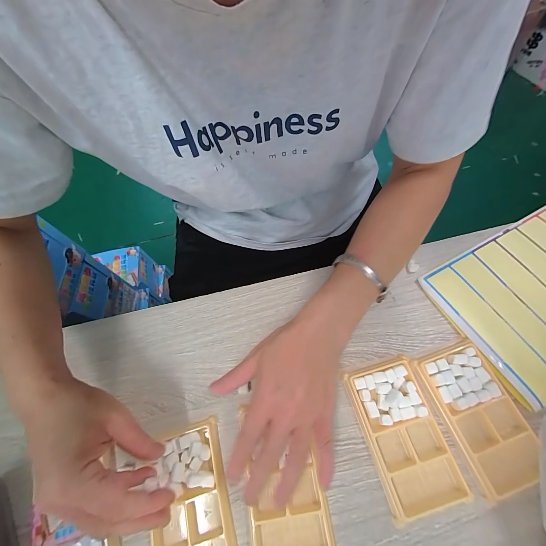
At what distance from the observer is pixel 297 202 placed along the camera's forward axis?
33.9 cm

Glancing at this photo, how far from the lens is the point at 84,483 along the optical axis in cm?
17.9

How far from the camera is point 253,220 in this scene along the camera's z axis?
0.341 meters

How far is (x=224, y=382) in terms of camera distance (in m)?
0.249

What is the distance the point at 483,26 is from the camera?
171 millimetres

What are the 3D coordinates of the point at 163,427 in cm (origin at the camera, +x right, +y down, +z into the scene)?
(-12.0, 16.9, 28.3)

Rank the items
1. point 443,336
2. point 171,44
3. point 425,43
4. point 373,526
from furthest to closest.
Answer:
1. point 443,336
2. point 373,526
3. point 425,43
4. point 171,44

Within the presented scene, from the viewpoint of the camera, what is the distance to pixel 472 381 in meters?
0.280

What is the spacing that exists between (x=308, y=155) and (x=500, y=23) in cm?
14.7

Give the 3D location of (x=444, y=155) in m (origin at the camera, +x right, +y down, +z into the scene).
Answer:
(0.161, -0.110, 0.242)

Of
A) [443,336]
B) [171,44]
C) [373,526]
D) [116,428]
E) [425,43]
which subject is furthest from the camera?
[443,336]

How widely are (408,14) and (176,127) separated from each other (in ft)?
0.573

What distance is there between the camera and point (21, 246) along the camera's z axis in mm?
277

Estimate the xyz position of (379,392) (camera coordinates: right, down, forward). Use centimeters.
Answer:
(11.5, 12.9, 27.9)

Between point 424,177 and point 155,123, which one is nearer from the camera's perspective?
point 155,123

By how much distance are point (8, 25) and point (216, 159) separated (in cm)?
13.0

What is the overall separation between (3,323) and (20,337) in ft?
0.071

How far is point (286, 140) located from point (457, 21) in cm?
13.3

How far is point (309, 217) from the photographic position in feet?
1.152

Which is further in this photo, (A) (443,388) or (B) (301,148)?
(A) (443,388)

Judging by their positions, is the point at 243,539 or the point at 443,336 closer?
the point at 243,539

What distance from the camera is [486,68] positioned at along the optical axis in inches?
7.51

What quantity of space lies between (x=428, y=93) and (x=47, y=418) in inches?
15.42
